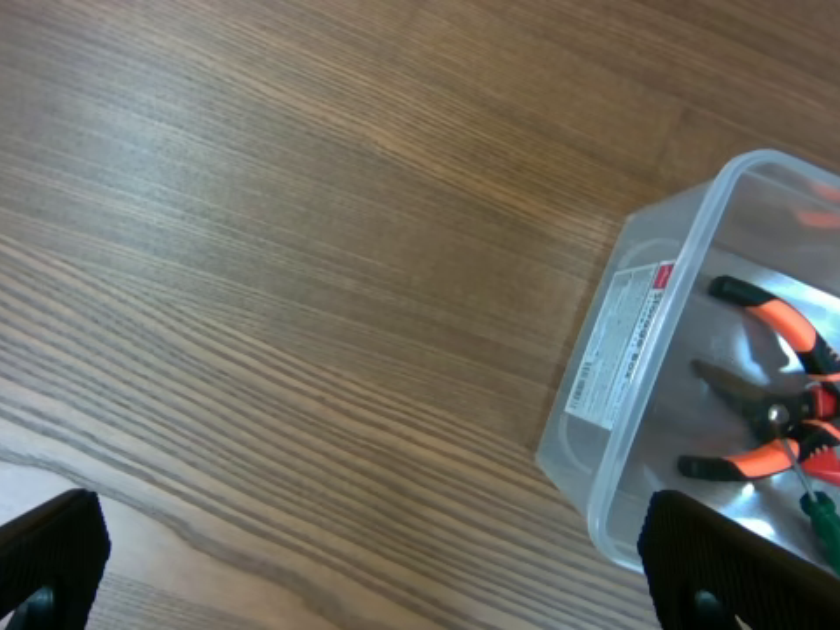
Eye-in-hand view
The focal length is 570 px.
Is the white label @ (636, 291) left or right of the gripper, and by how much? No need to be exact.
5 in right
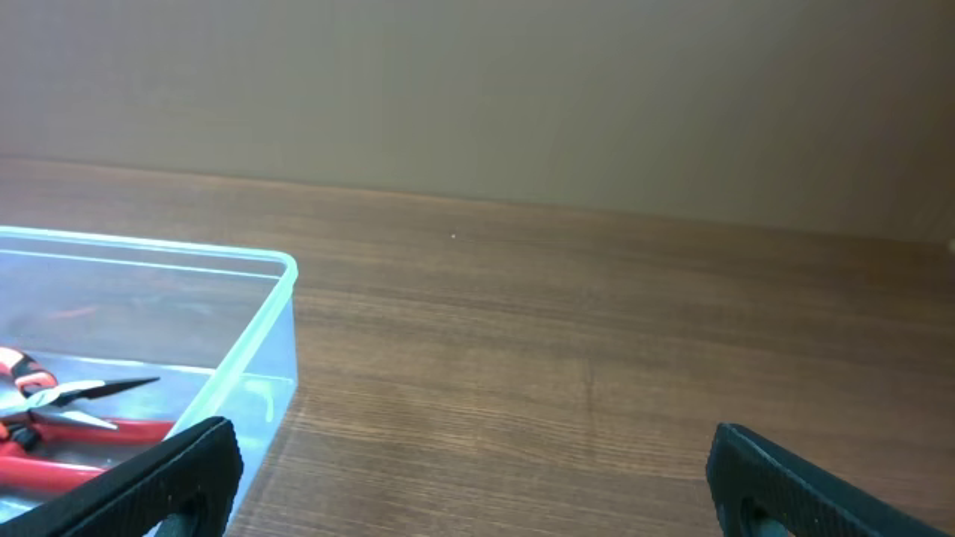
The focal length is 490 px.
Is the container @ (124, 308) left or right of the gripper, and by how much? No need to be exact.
9 in left
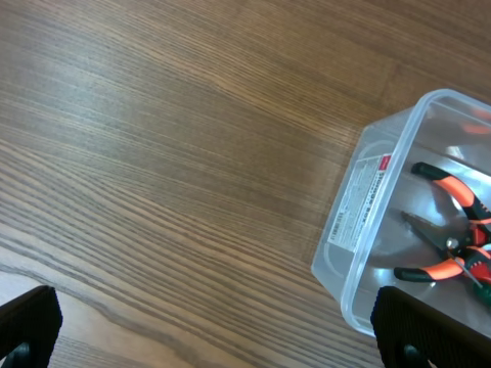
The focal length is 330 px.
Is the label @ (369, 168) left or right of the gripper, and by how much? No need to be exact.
5 in right
